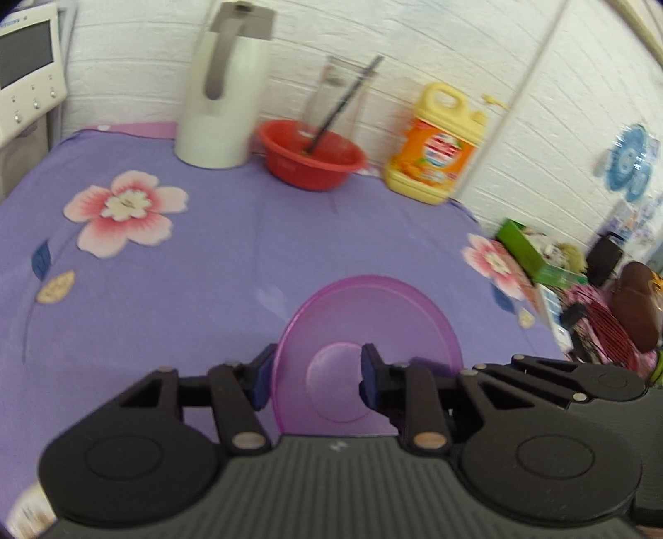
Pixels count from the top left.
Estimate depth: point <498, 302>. 439 mm
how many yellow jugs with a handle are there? there is one yellow jug.
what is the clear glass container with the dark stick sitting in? the red bowl
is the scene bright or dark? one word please bright
